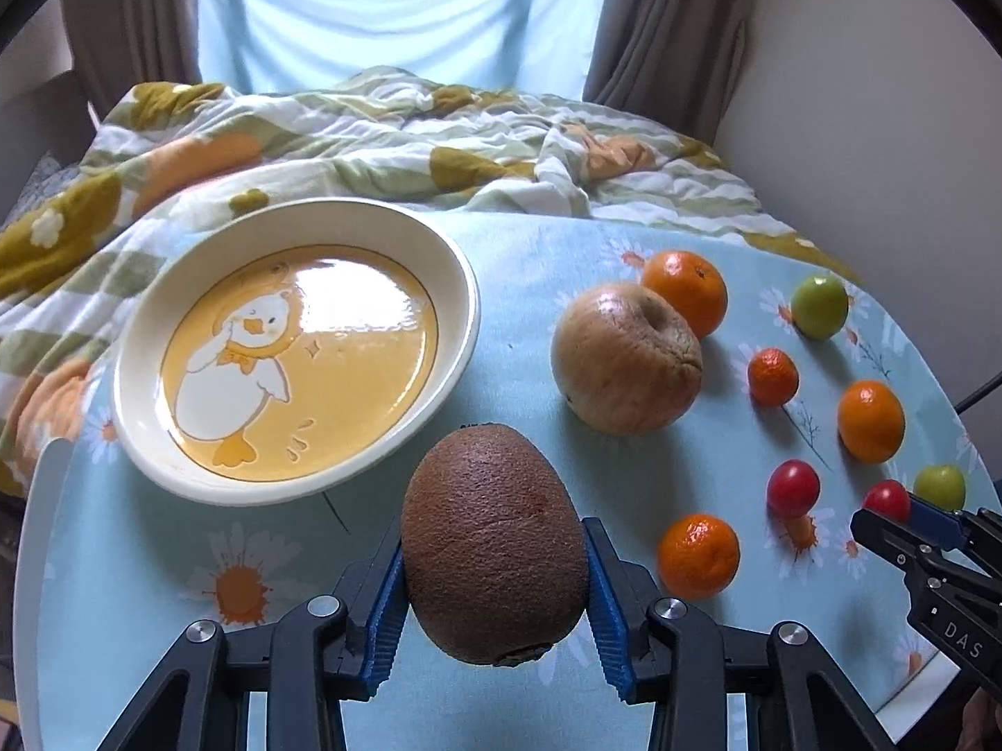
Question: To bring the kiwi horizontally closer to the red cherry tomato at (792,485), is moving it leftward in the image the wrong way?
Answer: yes

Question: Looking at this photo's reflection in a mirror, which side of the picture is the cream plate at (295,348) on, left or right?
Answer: right

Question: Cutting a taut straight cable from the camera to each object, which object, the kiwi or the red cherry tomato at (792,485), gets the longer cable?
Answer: the red cherry tomato

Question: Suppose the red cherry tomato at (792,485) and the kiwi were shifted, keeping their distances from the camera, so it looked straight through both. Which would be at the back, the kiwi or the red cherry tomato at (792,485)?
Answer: the red cherry tomato

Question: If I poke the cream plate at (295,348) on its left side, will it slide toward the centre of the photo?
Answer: yes

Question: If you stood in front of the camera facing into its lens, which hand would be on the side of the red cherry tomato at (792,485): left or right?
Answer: left

